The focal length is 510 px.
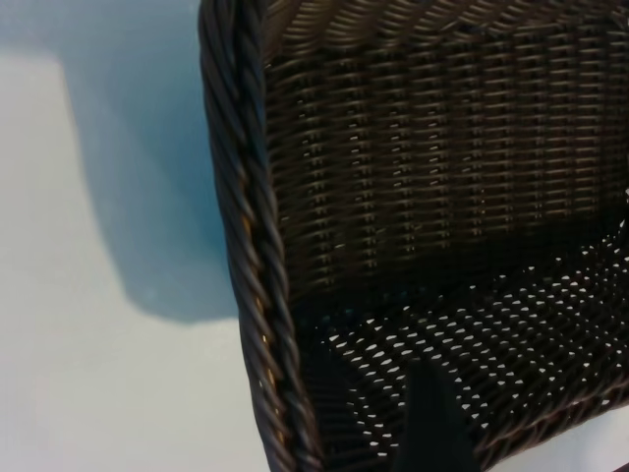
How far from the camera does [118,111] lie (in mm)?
128

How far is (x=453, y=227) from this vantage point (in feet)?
0.56

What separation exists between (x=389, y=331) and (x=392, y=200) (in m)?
0.04

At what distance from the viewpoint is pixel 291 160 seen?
14.6cm

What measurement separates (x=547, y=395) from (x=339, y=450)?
59 millimetres

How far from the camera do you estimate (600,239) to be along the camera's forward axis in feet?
0.63

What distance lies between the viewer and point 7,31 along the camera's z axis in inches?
4.44

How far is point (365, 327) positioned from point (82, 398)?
85 millimetres

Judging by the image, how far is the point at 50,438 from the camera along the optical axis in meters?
0.14

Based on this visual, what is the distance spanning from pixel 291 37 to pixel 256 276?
0.07 metres

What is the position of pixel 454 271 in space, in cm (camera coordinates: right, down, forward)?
(4.6, 1.6, 17.3)

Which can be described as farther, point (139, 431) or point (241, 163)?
point (139, 431)

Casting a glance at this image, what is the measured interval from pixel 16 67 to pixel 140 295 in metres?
0.07

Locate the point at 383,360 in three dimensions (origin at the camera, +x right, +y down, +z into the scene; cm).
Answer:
(1.9, 4.1, 15.1)

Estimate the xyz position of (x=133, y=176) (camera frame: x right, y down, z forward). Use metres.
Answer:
(-0.049, -0.012, 0.134)

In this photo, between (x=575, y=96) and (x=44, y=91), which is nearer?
(x=44, y=91)

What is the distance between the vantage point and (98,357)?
14.4 cm

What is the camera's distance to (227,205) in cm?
9.7

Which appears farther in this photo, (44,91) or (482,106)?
(482,106)

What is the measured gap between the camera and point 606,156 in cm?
19.0

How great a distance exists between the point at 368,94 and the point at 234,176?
6.8cm
